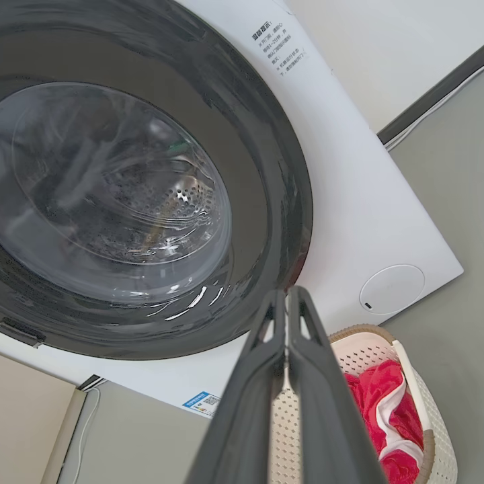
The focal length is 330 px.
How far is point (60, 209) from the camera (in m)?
0.45
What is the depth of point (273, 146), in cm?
36.1
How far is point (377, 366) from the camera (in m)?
0.49
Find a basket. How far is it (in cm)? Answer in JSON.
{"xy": [365, 345], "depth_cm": 49.4}
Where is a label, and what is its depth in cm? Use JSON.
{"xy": [284, 51], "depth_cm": 33.3}
